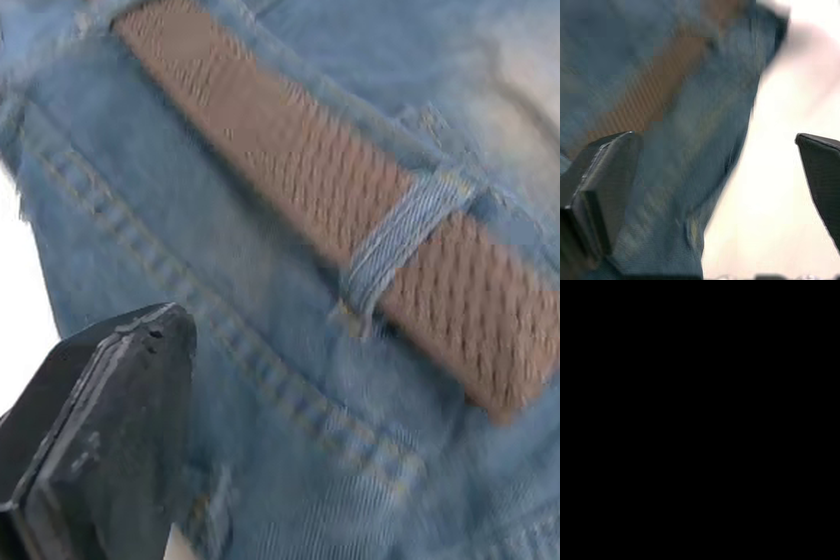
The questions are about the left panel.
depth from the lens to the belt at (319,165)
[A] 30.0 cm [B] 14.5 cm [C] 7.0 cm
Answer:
[B] 14.5 cm
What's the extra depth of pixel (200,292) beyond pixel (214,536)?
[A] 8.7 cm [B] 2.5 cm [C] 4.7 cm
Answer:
[B] 2.5 cm
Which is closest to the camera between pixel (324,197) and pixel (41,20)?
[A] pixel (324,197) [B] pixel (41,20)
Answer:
[A] pixel (324,197)
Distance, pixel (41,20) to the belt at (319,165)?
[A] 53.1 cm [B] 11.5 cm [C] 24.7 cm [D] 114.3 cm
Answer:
[B] 11.5 cm
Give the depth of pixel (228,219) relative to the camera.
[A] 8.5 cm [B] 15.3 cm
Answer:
[B] 15.3 cm
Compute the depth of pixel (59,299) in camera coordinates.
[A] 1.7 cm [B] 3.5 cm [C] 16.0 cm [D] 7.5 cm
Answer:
[C] 16.0 cm
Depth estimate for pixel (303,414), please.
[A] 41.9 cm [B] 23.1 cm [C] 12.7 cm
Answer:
[C] 12.7 cm
